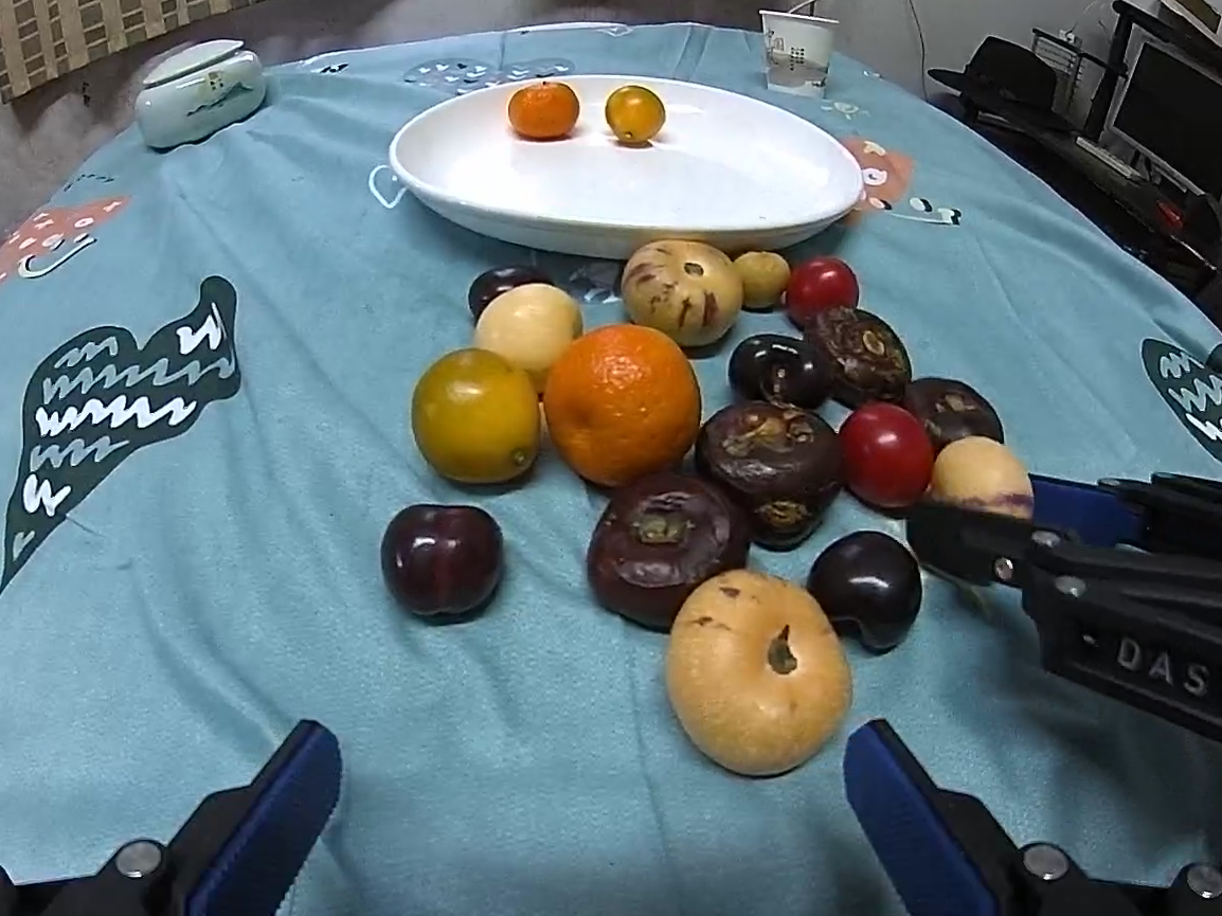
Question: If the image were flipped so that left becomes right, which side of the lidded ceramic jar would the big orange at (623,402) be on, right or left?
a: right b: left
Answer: b

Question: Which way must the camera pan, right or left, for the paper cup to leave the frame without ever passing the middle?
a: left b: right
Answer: a

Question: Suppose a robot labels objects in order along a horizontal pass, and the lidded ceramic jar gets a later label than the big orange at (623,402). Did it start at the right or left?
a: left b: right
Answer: b

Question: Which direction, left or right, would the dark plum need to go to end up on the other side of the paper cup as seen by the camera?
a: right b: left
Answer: a

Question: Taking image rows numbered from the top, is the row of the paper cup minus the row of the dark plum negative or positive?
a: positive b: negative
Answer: b

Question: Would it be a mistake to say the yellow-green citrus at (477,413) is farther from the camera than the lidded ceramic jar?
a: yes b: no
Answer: a

